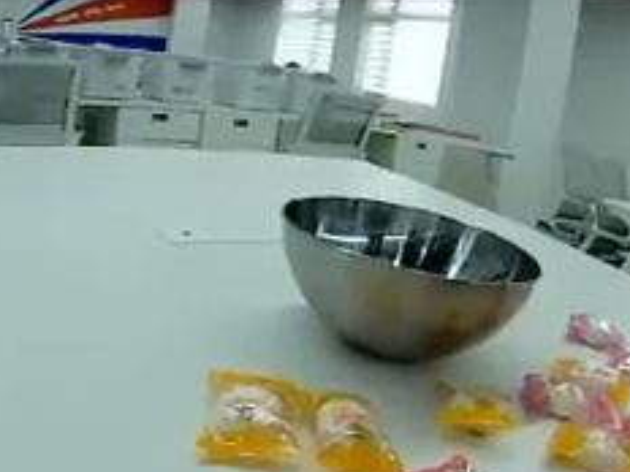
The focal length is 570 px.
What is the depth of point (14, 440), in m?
0.269
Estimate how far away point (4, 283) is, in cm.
44.2
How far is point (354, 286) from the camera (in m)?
0.349
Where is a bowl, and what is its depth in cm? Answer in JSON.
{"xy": [411, 286], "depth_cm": 33.0}
